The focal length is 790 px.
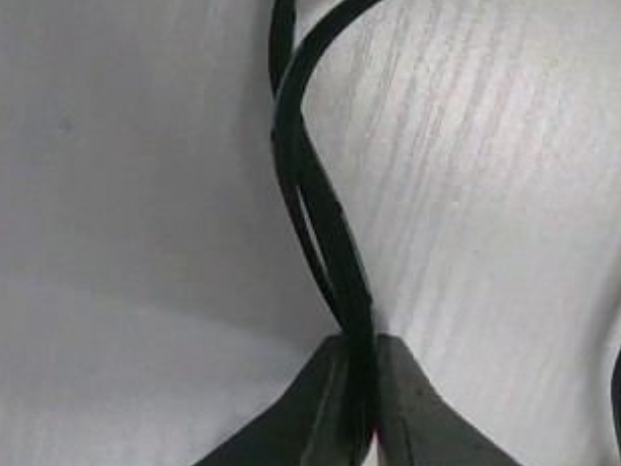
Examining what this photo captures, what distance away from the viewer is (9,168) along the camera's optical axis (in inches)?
5.10

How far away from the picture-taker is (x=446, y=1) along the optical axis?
0.130 m

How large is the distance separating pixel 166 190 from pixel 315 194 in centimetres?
2.5

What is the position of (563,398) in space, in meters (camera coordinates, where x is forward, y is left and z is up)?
(0.160, -0.053, -0.034)

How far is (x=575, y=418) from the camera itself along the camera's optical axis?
0.533ft

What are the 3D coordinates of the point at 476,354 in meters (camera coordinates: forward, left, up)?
(0.154, -0.033, -0.024)

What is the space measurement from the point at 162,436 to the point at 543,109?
92 millimetres

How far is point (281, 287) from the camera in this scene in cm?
14.3

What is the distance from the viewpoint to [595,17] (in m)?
0.134

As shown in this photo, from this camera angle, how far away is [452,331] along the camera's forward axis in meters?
0.151

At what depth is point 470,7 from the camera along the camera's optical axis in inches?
5.14

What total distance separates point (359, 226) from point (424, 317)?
2.3 cm

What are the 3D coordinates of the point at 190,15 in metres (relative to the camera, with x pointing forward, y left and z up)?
(0.125, 0.018, 0.034)

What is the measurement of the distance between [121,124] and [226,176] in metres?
0.019

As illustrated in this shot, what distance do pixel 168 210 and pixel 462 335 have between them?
6.1 centimetres

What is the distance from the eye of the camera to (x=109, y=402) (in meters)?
0.146

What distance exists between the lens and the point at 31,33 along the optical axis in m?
0.123

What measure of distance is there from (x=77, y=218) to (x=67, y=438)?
0.141ft
